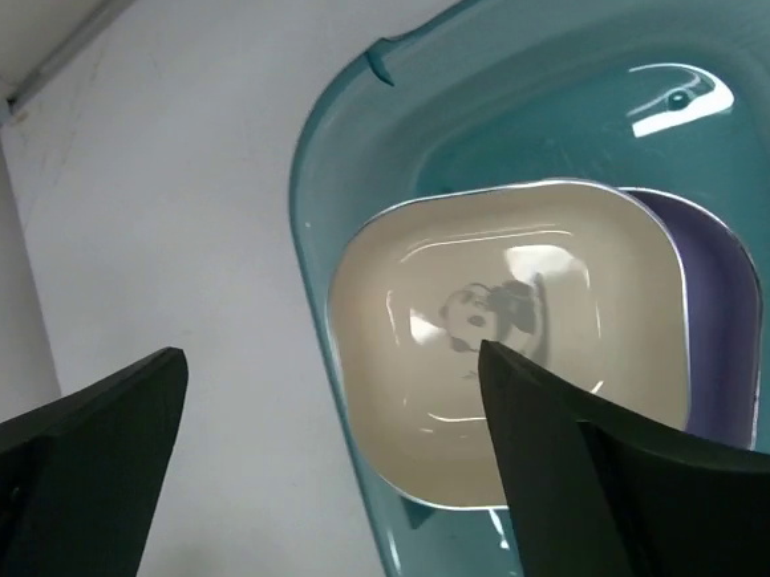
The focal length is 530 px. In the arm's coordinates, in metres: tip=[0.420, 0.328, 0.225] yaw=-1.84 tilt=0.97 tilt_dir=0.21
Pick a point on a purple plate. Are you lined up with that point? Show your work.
Purple plate: at (724, 285)
Where the gripper would land, going straight down: (491, 314)
Offset right in the picture ≈ 0.095 m
Offset up in the picture ≈ 0.015 m
Picture right, in the arm's axes = (cos(yaw), sin(yaw)) = (cos(-1.84), sin(-1.84)) = (-0.266, -0.964)
Picture up, in the arm's axes = (-sin(yaw), cos(yaw)) = (0.964, -0.266)
Move = offset right * picture right + offset up * picture up = 0.095 * (-0.266, -0.964) + 0.015 * (0.964, -0.266) = (-0.011, -0.096) m
Goal = tip + move = (0.420, 0.328) + (-0.011, -0.096) = (0.409, 0.232) m
Distance to move = sqrt((-0.011)^2 + (-0.096)^2) = 0.097 m
Lined up (within 0.02 m)? 0.097 >= 0.02, so no
